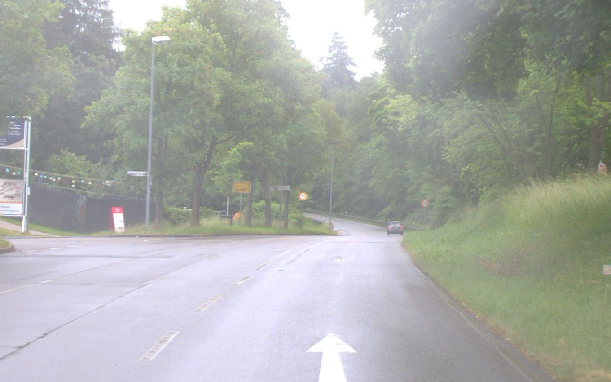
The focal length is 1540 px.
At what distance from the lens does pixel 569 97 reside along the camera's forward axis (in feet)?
180

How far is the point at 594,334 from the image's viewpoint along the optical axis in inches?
656

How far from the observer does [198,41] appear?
71.5m

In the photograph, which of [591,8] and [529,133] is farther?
[529,133]

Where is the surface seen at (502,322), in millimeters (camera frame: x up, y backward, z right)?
(-1563, -18362, 2347)

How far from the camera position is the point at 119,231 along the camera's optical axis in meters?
64.3

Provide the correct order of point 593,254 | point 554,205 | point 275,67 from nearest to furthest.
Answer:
point 593,254 < point 554,205 < point 275,67

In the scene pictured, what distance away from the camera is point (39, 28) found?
138 feet

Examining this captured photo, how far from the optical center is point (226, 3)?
79.9 m

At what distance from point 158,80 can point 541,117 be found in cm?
2798

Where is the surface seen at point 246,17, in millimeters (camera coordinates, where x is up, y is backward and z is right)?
(8821, -79022, -3046)

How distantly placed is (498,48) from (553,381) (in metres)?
22.8

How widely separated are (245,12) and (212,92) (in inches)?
377

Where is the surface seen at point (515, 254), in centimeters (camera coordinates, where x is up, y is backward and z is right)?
(-163, -4006, 546)

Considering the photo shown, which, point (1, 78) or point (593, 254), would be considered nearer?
point (593, 254)

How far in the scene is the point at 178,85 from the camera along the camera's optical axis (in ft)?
231

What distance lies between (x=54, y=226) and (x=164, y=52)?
9.35 meters

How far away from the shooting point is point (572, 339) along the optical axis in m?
15.9

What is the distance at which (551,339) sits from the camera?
51.5ft

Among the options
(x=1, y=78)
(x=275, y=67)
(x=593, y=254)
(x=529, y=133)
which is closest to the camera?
(x=593, y=254)

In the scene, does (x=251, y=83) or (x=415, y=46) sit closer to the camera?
(x=415, y=46)

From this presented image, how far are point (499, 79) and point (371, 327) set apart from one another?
58.7ft

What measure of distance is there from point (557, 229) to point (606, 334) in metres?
24.9
